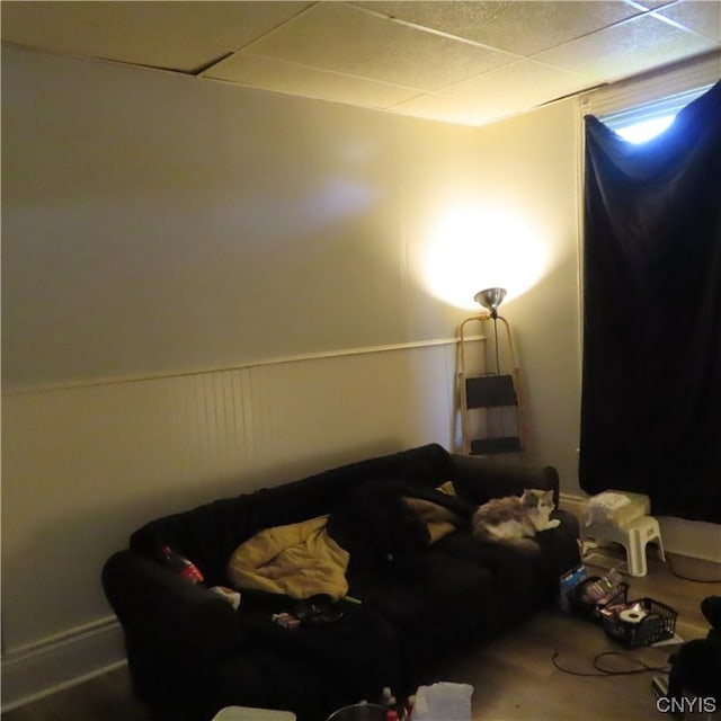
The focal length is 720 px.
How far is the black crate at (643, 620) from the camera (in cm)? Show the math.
Edge pixels: (604, 632), (677, 613)
True size ≈ 30.2 cm
Size in the image = √((677 − 604)² + (632 − 613)²) = 75 px
Depth = focal length × true size ÷ size in the image = 720 × 30.2 ÷ 75 = 289.9 cm
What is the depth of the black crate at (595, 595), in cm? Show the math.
Edge pixels: (571, 612), (623, 579)
True size ≈ 26.5 cm
Size in the image = √((623 − 571)² + (612 − 579)²) = 62 px
Depth = focal length × true size ÷ size in the image = 720 × 26.5 ÷ 62 = 307.7 cm
